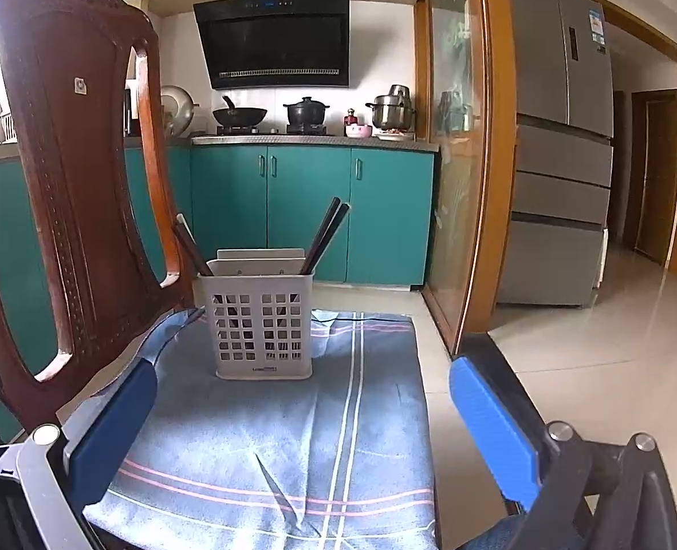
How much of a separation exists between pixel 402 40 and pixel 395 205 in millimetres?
1190

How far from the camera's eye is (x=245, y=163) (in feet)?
5.579

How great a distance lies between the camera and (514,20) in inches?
49.62

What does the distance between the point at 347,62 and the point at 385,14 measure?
514 mm

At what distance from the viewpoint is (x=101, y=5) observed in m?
0.317

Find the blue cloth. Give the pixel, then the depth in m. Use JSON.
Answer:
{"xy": [265, 437], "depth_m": 0.365}

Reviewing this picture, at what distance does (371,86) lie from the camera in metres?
2.019

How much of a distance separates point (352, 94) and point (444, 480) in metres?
2.094

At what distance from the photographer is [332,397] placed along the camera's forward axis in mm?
442

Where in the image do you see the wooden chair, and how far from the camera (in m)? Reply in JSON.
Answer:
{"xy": [70, 185], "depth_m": 0.319}

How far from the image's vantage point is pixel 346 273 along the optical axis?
6.242 ft

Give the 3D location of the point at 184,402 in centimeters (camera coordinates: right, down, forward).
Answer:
(-19.5, 16.8, 40.6)

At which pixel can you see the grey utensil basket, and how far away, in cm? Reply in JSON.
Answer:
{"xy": [260, 328], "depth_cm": 44.7}

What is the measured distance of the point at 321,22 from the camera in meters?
1.631

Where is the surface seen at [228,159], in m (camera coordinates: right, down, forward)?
(-0.563, -0.598, 1.694)

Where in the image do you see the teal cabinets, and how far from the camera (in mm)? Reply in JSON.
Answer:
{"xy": [311, 208], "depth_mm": 1778}

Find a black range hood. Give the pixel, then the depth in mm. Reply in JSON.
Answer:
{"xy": [276, 39], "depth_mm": 1726}

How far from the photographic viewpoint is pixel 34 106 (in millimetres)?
243

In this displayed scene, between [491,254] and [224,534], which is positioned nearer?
[224,534]

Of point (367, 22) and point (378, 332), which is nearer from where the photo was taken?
point (378, 332)

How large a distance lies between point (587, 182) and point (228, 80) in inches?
87.22

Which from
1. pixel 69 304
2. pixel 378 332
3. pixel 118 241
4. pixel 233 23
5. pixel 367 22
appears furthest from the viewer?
pixel 367 22
